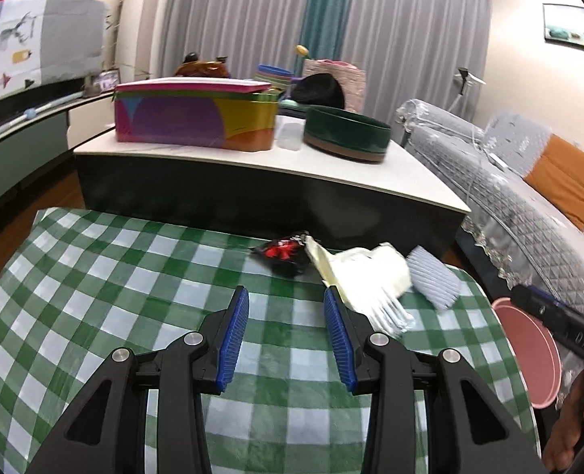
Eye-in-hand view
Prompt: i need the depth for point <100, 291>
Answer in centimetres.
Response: 19.9 cm.

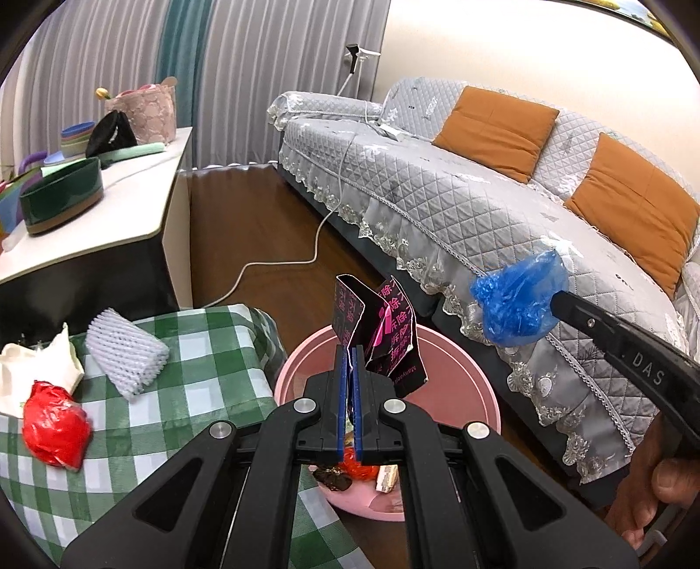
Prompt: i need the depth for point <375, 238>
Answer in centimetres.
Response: 77.2 cm.

